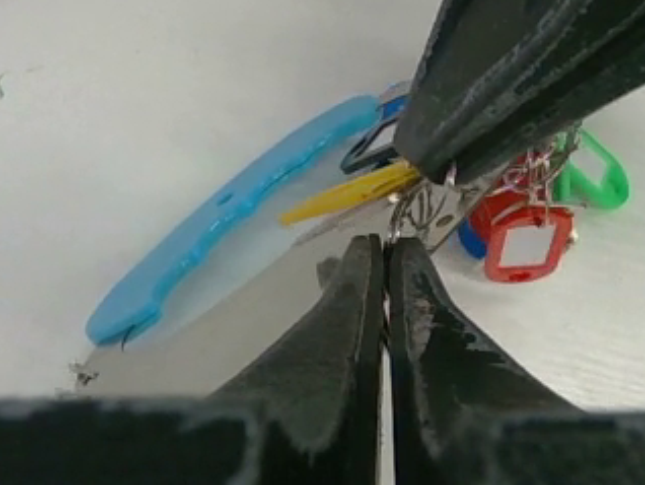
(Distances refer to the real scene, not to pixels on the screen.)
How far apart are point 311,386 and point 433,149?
5.2cm

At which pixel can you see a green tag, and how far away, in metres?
(601, 173), 0.267 metres

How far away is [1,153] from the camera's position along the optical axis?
27.0cm

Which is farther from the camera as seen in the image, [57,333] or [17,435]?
[57,333]

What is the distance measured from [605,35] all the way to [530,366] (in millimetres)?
166

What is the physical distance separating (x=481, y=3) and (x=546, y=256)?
0.402 ft

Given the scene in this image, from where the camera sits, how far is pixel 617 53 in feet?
0.33

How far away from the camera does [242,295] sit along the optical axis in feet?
0.82

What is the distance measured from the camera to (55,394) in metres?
0.24

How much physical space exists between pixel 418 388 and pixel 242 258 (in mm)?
179

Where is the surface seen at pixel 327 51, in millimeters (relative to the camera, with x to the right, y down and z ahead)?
(2, -71, 289)

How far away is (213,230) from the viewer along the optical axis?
25.8 centimetres

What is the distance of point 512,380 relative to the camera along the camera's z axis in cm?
8.2

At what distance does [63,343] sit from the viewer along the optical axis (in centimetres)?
24.7

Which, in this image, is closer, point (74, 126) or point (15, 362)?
point (15, 362)

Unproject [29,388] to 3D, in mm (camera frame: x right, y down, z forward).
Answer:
(-84, 41, 242)

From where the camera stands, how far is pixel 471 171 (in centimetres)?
12.6

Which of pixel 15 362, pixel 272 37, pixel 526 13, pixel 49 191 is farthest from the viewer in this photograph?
pixel 272 37

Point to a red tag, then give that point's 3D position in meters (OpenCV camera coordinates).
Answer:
(526,240), at (0.057, -0.001, 0.217)

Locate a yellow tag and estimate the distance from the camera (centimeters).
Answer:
(347,197), 16.4 centimeters
